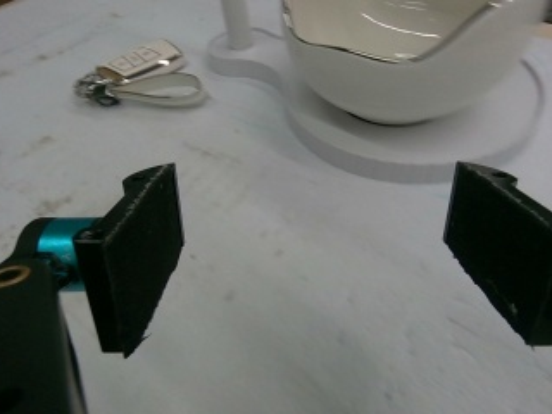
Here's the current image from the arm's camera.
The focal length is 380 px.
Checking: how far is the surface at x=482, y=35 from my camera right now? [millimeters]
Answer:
153 mm
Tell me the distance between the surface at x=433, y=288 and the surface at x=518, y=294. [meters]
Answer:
0.085 m
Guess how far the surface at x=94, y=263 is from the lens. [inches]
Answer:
2.9 in
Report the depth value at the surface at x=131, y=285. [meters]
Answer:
0.081 m
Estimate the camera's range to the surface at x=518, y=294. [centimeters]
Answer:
8.1 cm
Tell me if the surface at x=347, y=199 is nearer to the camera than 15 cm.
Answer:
no
